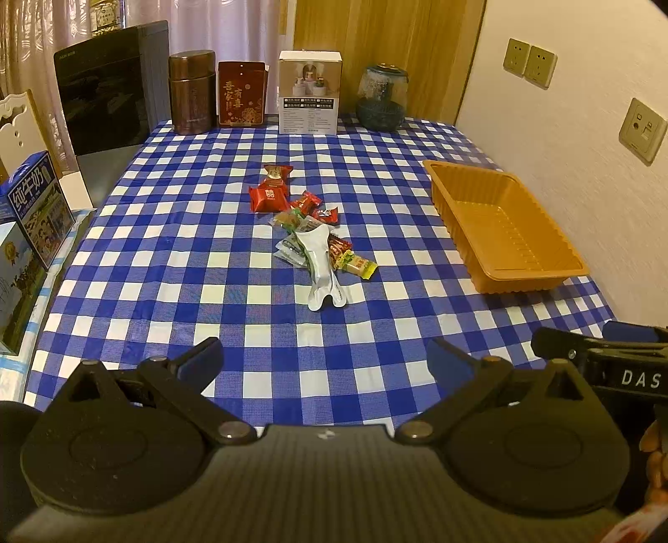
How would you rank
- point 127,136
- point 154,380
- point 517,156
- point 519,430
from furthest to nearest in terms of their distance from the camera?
point 127,136
point 517,156
point 154,380
point 519,430

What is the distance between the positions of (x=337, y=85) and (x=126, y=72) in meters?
0.603

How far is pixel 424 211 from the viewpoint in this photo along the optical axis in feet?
1.641

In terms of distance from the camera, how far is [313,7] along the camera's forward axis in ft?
1.815

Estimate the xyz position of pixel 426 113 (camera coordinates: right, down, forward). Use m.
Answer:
(0.301, -0.444, 0.810)

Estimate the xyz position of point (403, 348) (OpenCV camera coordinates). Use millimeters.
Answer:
(86, 90, 319)

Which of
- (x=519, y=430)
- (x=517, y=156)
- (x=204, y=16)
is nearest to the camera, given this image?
(x=519, y=430)

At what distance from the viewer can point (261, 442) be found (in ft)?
0.182

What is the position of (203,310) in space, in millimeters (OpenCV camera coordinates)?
(-135, 52, 328)

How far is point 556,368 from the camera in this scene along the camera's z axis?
0.074 metres

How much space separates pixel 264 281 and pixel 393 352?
0.171 metres

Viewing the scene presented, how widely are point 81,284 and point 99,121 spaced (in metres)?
0.700

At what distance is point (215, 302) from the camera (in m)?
0.339

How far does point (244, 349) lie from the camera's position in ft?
0.993

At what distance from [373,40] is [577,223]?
0.636 m

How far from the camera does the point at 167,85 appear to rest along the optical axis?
0.841 meters

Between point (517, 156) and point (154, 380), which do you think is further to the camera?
point (517, 156)

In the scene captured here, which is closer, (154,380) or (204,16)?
(154,380)

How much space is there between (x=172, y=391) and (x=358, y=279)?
0.324 meters

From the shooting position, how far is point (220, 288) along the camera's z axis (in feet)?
1.157

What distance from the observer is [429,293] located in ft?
1.231

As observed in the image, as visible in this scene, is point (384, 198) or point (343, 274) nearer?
point (343, 274)

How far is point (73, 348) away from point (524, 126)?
2.987ft
